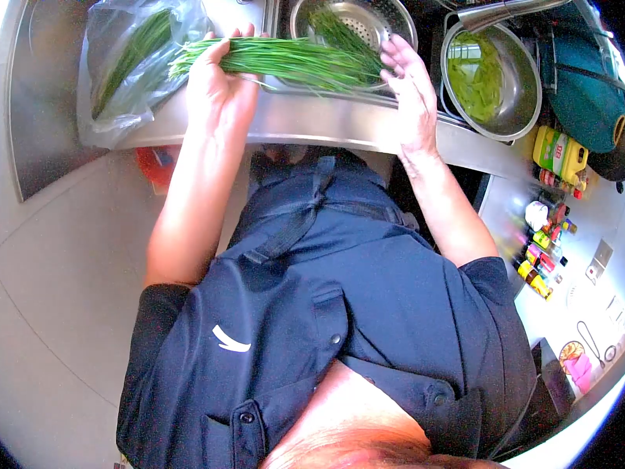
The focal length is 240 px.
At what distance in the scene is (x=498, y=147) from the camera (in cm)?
50.0

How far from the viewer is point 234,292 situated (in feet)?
0.668

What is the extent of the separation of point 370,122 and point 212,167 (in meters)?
0.489

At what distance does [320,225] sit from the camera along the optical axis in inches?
10.51

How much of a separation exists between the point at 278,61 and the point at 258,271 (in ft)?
0.782

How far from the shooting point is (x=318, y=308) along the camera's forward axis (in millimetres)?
207

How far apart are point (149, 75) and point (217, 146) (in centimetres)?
25.8

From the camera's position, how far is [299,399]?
14.5 cm

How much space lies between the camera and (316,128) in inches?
25.81

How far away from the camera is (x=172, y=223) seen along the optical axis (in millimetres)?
247

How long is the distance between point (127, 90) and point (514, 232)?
4.433 ft

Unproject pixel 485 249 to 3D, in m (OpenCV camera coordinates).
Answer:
(0.268, 0.027, 0.300)

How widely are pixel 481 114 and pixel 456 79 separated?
12.9cm

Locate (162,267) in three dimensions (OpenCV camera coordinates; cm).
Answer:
(-19.3, 4.5, 26.6)

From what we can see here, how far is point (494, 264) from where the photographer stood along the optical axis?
0.273m

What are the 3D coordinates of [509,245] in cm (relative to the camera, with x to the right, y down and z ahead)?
(90.1, 6.7, 81.7)

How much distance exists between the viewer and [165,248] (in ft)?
0.846
